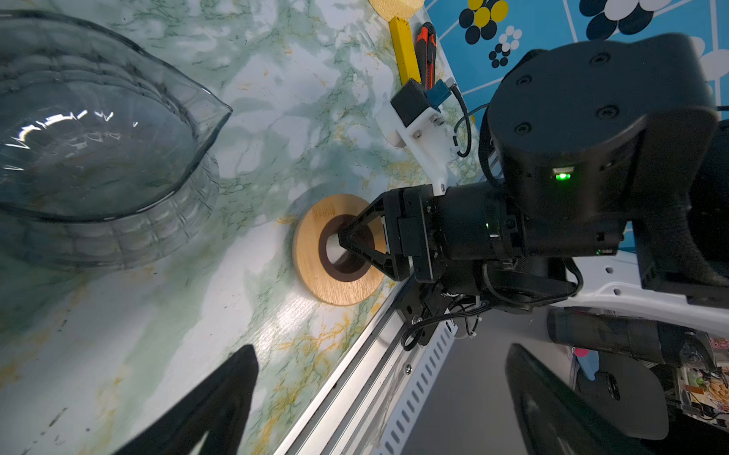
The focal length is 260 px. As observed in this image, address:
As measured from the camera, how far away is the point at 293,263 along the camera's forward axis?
218mm

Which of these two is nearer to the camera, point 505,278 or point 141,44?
point 141,44

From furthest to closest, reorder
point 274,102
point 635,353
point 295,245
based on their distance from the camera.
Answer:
point 635,353, point 274,102, point 295,245

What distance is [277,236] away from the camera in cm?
22.9

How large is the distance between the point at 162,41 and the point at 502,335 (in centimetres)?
56.3

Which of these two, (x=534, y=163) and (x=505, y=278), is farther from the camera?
(x=505, y=278)

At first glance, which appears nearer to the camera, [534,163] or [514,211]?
[534,163]

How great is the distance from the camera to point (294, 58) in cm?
26.6

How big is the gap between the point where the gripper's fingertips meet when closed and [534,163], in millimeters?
94

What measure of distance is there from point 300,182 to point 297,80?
4.01 inches

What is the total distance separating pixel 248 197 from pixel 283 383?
151 mm

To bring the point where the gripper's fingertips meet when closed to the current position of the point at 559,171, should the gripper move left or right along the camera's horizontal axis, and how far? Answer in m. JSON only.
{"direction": "right", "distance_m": 0.071}

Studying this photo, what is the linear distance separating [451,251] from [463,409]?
29.0 centimetres

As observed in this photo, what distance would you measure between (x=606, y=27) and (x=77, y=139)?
605mm

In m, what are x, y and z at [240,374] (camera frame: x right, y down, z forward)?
(-0.044, 0.048, 0.080)

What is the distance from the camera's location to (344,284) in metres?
0.23

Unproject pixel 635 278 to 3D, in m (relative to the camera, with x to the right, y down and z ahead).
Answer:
(0.233, 0.059, 0.233)

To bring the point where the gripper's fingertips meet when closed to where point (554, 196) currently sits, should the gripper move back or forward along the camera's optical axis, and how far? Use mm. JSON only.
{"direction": "forward", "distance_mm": 19}

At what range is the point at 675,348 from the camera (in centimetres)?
43.6

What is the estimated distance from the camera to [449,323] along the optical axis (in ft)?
1.19

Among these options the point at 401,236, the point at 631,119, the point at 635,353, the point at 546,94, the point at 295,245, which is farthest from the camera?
the point at 635,353

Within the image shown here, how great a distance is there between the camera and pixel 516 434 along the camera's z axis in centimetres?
42.8

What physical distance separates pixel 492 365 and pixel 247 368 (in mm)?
440

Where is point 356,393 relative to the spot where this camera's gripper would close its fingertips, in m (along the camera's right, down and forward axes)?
(-0.023, 0.121, 0.161)

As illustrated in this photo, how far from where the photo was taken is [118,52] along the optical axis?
4.67 inches

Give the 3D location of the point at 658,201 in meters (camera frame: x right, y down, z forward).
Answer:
(0.123, -0.004, 0.113)

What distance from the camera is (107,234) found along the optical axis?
0.12 meters
